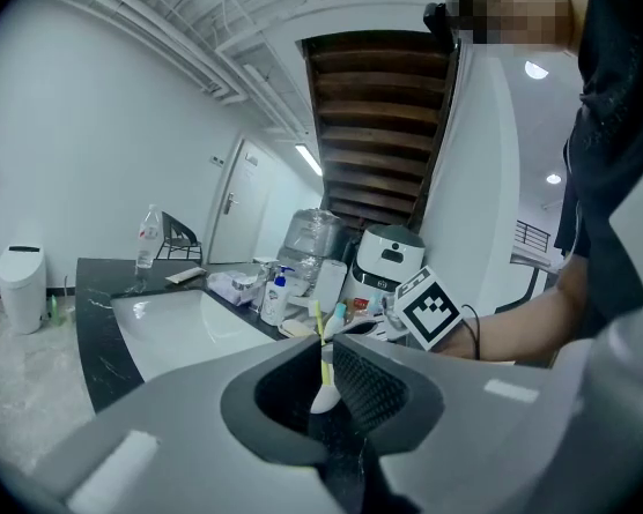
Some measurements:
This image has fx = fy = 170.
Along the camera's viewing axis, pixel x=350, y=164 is 1.9 m out.
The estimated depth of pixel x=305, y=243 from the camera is 1.6 m.
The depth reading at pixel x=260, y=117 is 2.3 m.
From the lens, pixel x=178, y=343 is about 0.4 m away.
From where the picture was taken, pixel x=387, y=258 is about 1.3 m away.
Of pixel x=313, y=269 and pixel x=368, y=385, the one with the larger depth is pixel x=313, y=269.
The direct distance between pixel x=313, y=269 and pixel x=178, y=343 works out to 1.2 m.
